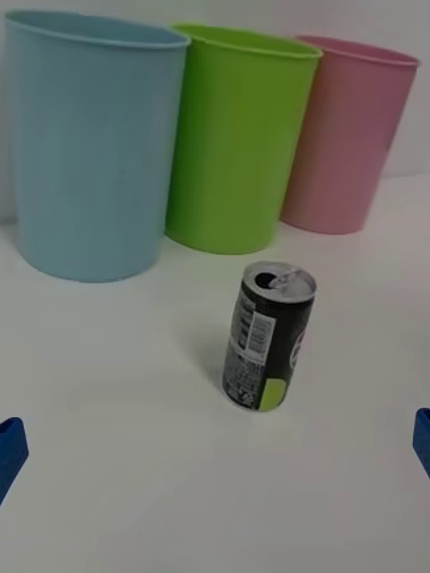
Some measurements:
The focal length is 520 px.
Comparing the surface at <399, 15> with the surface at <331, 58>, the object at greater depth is the surface at <399, 15>.
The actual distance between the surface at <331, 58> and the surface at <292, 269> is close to 32.4 cm.
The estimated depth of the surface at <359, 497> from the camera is 33.5 cm.
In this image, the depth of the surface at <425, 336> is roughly 51.6 cm.
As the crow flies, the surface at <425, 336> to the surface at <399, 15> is 50.1 cm.
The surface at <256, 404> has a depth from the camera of 39.0 cm.
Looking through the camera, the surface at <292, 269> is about 37.9 cm away.
